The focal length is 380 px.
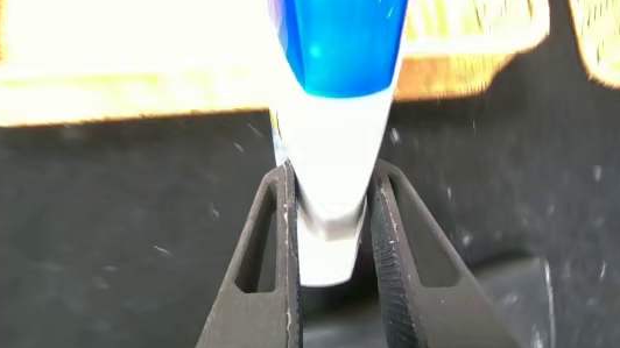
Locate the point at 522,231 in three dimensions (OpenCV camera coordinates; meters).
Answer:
(0.154, 0.042, 0.275)

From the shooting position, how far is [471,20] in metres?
0.308

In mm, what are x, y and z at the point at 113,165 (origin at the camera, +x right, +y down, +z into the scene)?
(-142, -6, 268)

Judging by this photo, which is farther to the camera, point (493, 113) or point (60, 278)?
point (493, 113)

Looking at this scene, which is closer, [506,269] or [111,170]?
[506,269]

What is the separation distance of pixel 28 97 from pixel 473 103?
1.033 ft

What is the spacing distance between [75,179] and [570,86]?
0.387 metres

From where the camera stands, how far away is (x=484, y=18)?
29.9 cm

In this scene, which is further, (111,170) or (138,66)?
(111,170)

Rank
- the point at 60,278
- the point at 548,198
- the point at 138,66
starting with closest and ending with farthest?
1. the point at 138,66
2. the point at 60,278
3. the point at 548,198

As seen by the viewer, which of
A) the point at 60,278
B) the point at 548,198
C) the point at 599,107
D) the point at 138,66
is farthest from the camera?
the point at 599,107

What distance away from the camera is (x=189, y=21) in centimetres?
29.2

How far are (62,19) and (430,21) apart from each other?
288 millimetres

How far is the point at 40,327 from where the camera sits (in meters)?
0.236

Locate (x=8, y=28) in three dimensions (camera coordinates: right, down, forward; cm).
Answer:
(-22.9, -11.1, 28.1)

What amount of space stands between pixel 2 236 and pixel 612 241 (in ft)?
1.423

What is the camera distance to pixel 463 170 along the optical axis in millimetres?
284

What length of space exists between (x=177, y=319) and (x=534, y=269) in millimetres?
228

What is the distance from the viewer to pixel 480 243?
0.270 m

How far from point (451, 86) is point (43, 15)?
31.6cm

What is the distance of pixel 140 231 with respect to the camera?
25.7 centimetres

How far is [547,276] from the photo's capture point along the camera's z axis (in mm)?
230

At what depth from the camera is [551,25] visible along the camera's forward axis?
1.054ft
